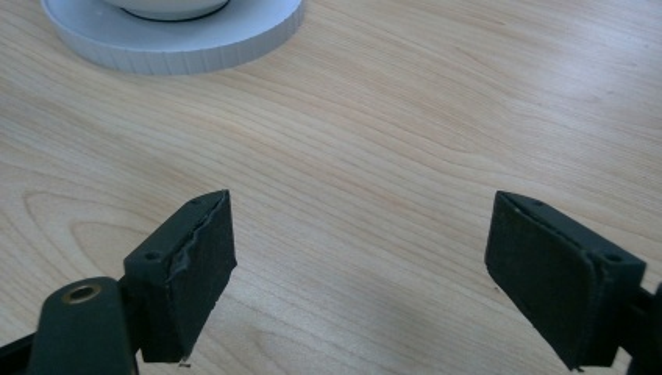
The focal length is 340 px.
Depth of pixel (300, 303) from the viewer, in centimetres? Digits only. 12.7
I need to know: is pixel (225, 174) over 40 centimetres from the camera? No
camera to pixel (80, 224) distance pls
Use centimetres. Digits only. 13.8
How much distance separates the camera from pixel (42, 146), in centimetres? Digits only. 15.9
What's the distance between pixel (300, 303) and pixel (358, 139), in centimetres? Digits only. 9.0
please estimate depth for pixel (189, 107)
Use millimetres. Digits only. 183
